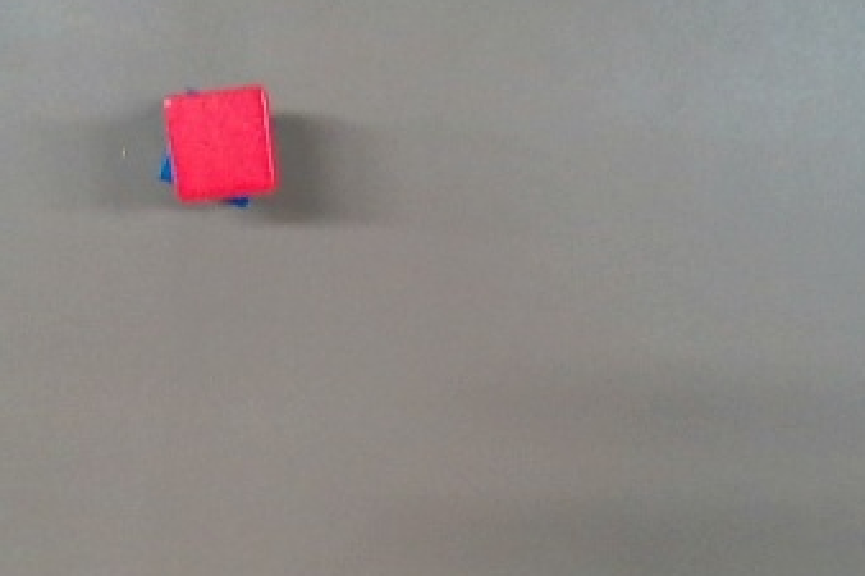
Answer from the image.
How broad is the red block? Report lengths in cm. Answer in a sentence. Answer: A gripper closing on the red block needs an opening of about 4.8 cm.
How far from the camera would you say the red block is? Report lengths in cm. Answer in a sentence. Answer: The camera sees the red block at a depth of 47.5 cm.
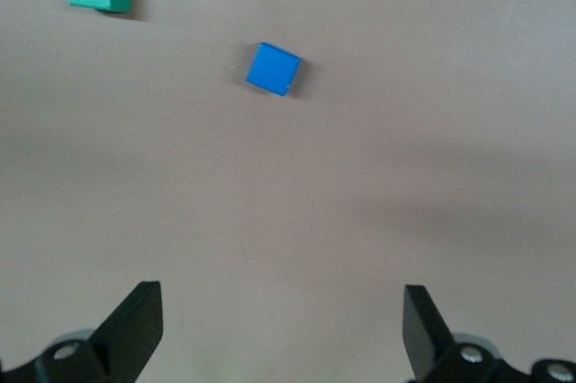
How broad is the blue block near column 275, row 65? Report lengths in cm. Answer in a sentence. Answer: A gripper closing on the blue block near column 275, row 65 needs an opening of about 5.0 cm.
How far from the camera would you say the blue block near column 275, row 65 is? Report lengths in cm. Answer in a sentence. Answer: The camera sees the blue block near column 275, row 65 at a depth of 49.1 cm.
